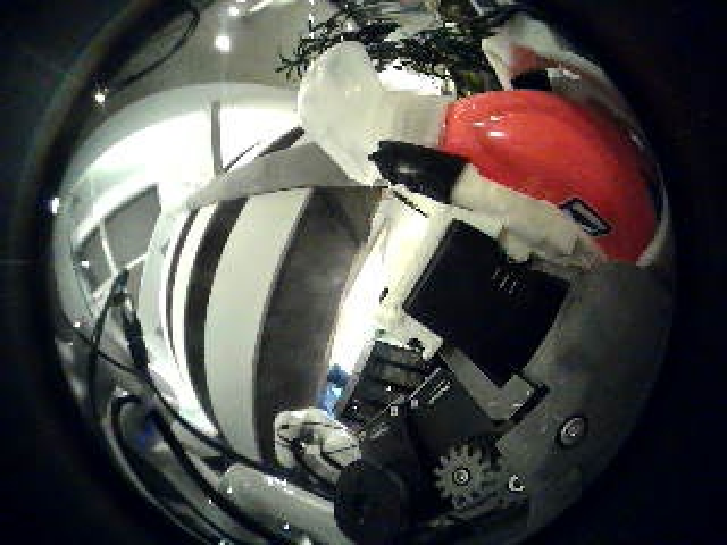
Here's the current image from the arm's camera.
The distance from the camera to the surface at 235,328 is 1.67 m.
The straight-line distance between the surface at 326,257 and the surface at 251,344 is 1.48 m.
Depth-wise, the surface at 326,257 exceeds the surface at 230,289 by 0.59 m.
